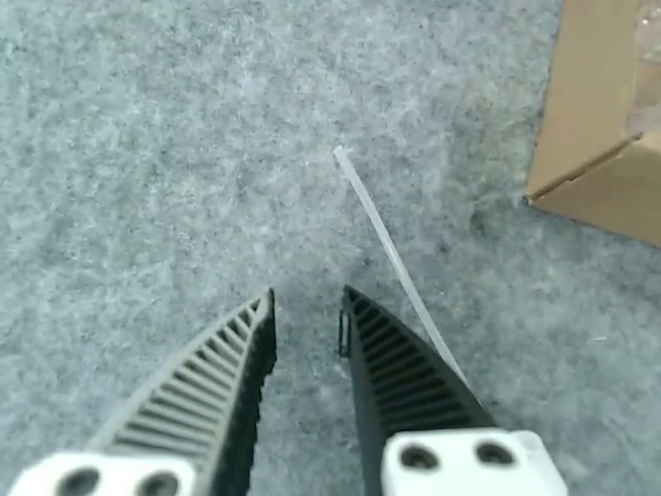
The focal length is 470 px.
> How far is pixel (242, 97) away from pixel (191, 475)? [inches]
about 5.3 in
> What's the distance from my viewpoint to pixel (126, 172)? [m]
about 0.163 m
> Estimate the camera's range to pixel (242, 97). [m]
about 0.171 m
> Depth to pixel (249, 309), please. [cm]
about 12.5 cm
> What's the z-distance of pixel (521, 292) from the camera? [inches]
about 6.4 in
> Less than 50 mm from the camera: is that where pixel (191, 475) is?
nope
